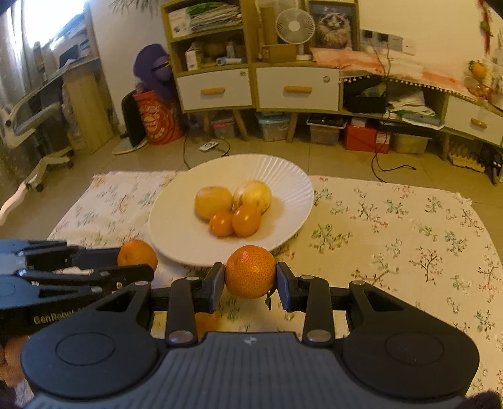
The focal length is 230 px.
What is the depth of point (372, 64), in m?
0.735
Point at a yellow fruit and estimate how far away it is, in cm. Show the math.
Position in the image: (212, 199)
Endpoints: (194, 203), (232, 203)
Apparent size = 232 - 194 = 38 px
True size ~ 4.9 cm
Distance = focal length * true size / apparent size = 230 * 4.9 / 38 = 29.7 cm
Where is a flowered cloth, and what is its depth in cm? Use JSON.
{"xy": [421, 244], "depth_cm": 24.2}
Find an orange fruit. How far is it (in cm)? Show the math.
Position in the image: (250, 267)
Endpoints: (250, 245), (250, 298)
Apparent size = 298 - 245 = 53 px
True size ~ 3.2 cm
Distance = focal length * true size / apparent size = 230 * 3.2 / 53 = 13.9 cm
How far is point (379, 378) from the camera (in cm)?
3.7
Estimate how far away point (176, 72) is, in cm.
95.1
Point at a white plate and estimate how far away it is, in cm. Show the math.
Position in the image: (179, 233)
Endpoints: (149, 229), (312, 186)
Apparent size = sqrt((312 - 149)**2 + (229 - 186)**2) = 169 px
True size ~ 20.4 cm
Distance = focal length * true size / apparent size = 230 * 20.4 / 169 = 27.8 cm
